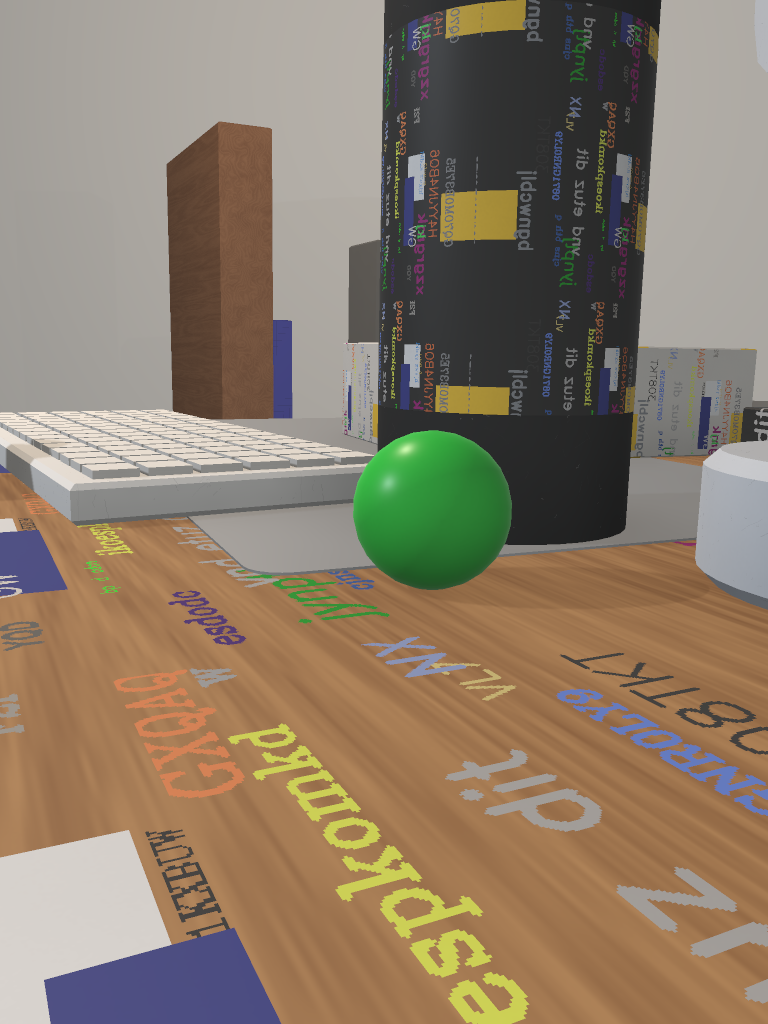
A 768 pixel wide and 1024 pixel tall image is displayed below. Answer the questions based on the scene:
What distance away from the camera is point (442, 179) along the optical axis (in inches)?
10.30

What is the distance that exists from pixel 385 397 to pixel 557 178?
0.282 ft

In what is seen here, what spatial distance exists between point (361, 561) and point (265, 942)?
162mm

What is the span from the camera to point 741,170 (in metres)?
3.41

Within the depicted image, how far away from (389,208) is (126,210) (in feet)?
13.51

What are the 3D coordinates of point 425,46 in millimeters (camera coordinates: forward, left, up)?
(260, -12, 137)

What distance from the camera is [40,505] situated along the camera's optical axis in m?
0.33

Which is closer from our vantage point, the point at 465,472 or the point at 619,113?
the point at 465,472

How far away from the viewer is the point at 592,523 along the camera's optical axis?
280 millimetres

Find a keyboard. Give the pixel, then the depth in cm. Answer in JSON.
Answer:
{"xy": [165, 479], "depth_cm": 30.3}

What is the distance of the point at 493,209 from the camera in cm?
25.6

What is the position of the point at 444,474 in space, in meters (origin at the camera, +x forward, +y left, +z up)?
(0.204, -0.014, 0.009)

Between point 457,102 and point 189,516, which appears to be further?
point 189,516

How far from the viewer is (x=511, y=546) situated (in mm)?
271

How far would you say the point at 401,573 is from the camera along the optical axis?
212 mm

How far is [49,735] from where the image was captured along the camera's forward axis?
136mm

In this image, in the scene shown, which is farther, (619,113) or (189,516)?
(189,516)
